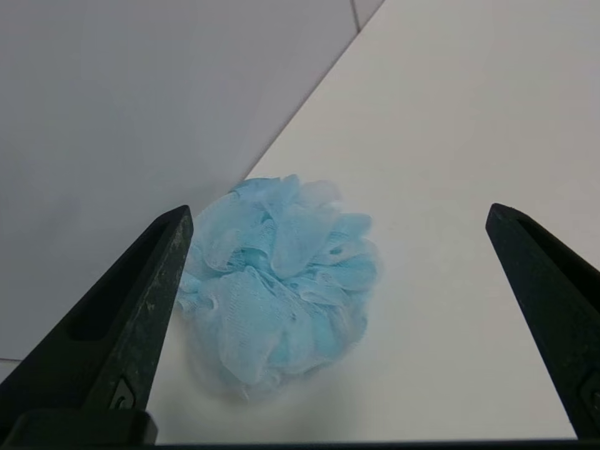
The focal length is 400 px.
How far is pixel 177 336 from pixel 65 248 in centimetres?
11.8

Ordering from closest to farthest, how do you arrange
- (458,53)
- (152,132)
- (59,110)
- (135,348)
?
(135,348)
(59,110)
(152,132)
(458,53)

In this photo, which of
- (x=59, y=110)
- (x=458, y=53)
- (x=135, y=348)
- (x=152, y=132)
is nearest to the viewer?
(x=135, y=348)

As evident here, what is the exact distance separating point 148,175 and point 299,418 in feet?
0.69

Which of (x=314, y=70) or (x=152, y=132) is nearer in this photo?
(x=152, y=132)

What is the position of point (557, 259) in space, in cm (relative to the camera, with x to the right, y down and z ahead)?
(6.0, 0.8, 9.3)

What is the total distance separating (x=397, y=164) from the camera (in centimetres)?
34.6

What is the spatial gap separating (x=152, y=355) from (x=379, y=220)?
0.26 meters

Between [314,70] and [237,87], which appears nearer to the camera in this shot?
[237,87]

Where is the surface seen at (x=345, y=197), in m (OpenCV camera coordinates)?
(0.039, -0.024, 0.349)

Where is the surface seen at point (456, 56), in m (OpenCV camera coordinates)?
(0.146, -0.156, 0.369)

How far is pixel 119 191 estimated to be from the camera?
0.946 feet

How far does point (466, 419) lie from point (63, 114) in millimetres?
311

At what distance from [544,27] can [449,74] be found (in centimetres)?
9.3

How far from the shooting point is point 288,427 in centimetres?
29.3

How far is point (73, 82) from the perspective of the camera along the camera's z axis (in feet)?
0.74

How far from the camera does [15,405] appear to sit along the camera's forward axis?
0.06 m

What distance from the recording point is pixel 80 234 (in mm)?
282

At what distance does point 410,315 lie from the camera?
0.971 feet

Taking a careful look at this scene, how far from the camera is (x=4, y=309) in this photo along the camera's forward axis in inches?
10.43

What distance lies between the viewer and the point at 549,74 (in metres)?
0.34

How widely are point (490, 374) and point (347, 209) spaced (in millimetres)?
162

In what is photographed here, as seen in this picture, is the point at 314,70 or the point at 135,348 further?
the point at 314,70
